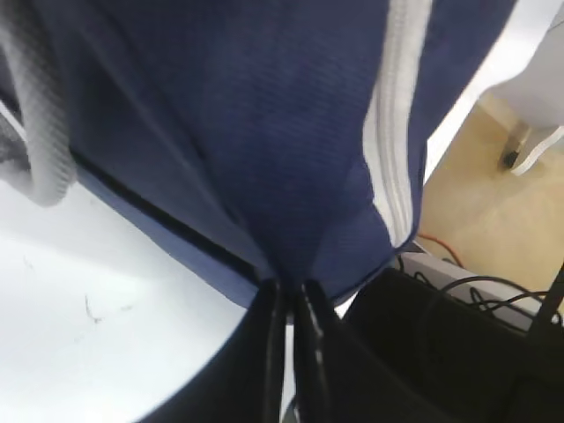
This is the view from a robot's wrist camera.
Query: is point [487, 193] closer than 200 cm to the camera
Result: Yes.
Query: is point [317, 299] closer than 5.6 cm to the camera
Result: No.
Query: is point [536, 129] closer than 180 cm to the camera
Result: Yes.
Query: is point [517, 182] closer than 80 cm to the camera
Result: No.
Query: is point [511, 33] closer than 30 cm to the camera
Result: No.
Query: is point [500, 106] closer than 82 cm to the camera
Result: No.
